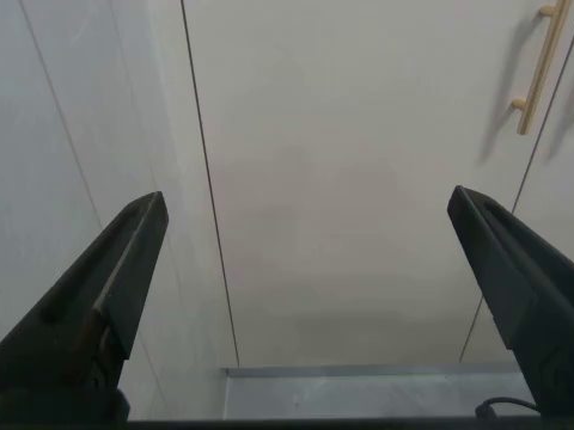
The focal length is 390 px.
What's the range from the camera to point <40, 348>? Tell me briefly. 6.9 cm.
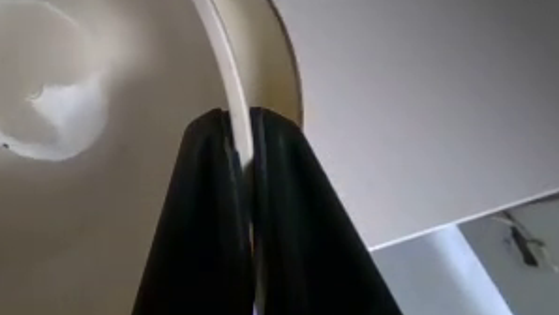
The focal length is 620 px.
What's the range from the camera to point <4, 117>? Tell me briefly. 17.1 cm.
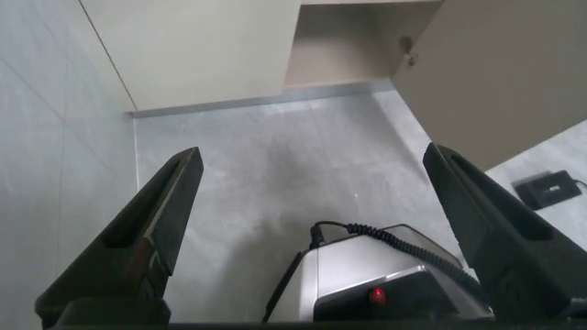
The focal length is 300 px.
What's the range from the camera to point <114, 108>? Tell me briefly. 68.8 cm.
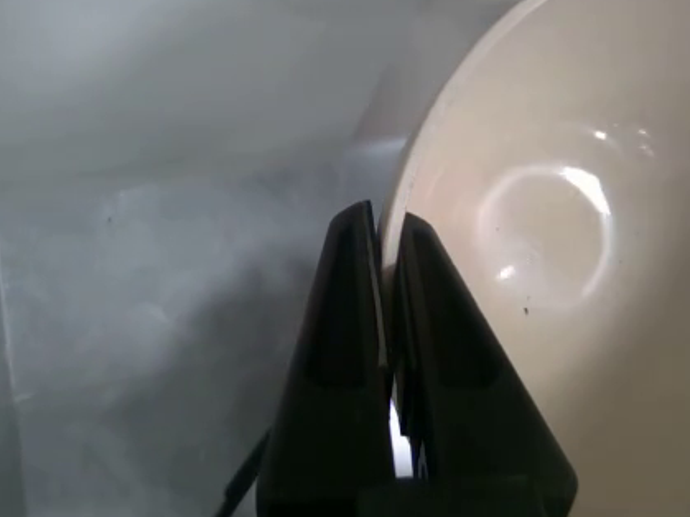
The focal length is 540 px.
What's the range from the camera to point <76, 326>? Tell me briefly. 65.4 cm.
